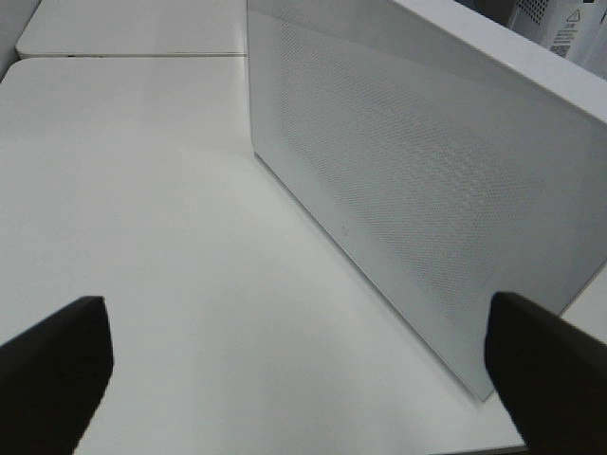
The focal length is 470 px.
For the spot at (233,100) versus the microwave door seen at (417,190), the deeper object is the spot at (233,100).
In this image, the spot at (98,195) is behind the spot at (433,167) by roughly 20.6 cm.
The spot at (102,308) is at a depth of 11.5 cm.
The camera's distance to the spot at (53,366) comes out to 9.4 cm.
